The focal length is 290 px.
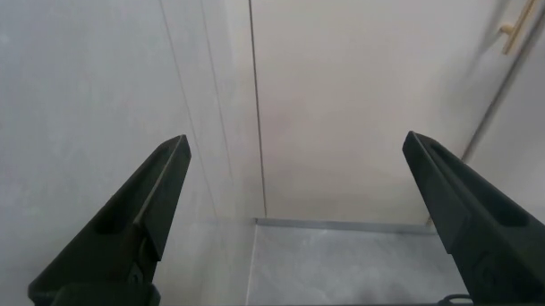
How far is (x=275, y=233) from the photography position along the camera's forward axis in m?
0.836

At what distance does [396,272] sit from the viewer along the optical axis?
75.1cm

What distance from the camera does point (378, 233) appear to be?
2.741 feet

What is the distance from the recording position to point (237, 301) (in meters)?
0.632

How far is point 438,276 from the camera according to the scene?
2.435 ft

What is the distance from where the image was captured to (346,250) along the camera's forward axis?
0.796 meters

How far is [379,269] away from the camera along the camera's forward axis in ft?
2.479

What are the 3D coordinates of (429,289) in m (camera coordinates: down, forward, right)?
(0.343, 0.716, 0.393)

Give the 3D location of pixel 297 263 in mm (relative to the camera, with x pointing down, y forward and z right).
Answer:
(293, 770, 67)

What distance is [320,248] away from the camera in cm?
80.3

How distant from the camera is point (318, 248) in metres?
0.802

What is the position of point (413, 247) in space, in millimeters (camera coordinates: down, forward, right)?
(265, 806, 395)
